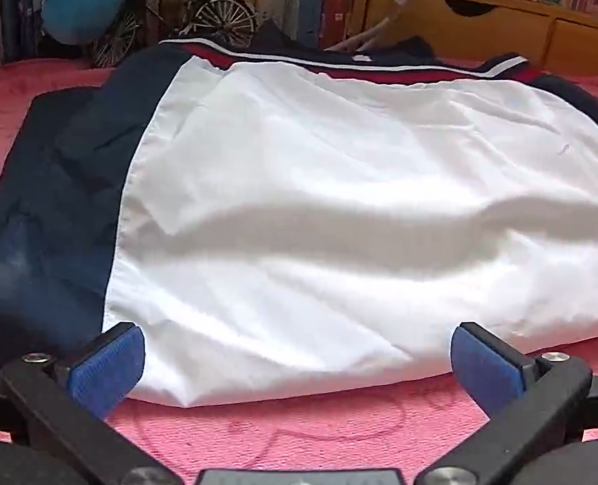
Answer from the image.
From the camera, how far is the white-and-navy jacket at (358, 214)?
8.6 inches
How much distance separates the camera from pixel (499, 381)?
4.4 inches
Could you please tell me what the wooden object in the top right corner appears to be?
It appears to be a piece of light brown wooden furniture with a dark cut-out opening in its front.
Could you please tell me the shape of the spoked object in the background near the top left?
The spoked object is round, like a wheel.
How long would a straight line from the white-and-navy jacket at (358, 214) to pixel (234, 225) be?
2.1 inches
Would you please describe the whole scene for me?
A white and navy garment with red and white striped trim is laid out on a pink fabric surface. Two gripper fingers with blue pads reach in from the bottom of the view. Behind the garment are some spoked wheels, what look like books, and a piece of wooden furniture.
